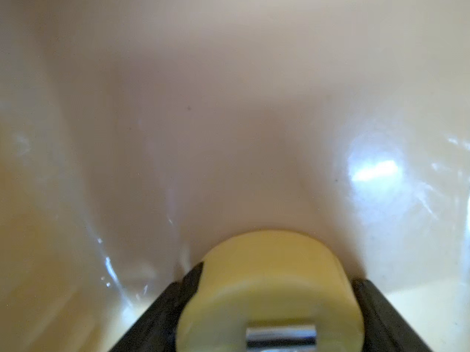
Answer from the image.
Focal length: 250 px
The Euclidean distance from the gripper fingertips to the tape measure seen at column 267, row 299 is 3.3 cm.
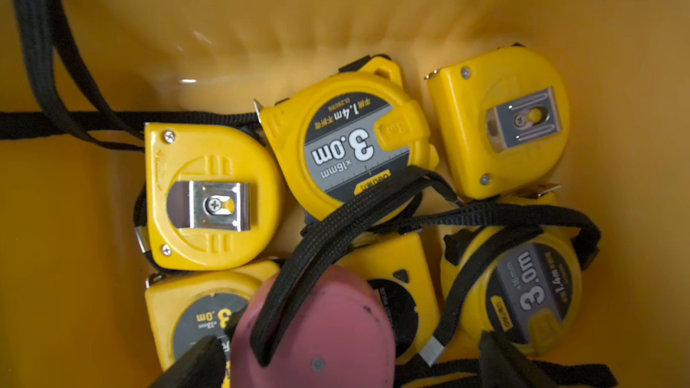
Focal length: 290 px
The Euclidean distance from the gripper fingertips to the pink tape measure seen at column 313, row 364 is 1.7 cm.
